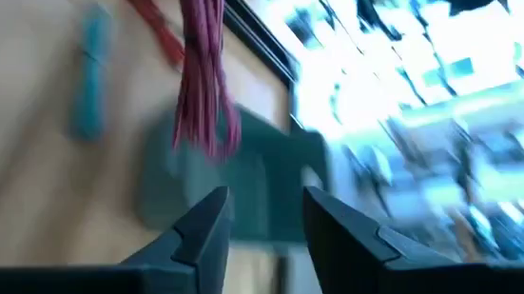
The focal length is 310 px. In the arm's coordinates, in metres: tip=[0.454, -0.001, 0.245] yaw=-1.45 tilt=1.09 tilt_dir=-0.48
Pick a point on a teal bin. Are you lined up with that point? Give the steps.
Teal bin: at (261, 172)
Where the gripper would land if lowered straight down: (36, 253)
Error right in the picture ~ 0.299 m
Error up in the picture ~ 0.159 m
Picture right, in the arm's axes = (cos(yaw), sin(yaw)) = (cos(-1.45), sin(-1.45)) = (0.121, -0.993)
Picture up, in the arm's axes = (-sin(yaw), cos(yaw)) = (0.993, 0.121)
Move = error right * picture right + error up * picture up = 0.299 * (0.121, -0.993) + 0.159 * (0.993, 0.121) = (0.194, -0.278) m
New position = tip + move = (0.454, -0.001) + (0.194, -0.278) = (0.648, -0.279) m
Length of the move = sqrt(0.194**2 + (-0.278)**2) = 0.339 m
Lined up (within 0.02 m)? 0.339 >= 0.02, so no
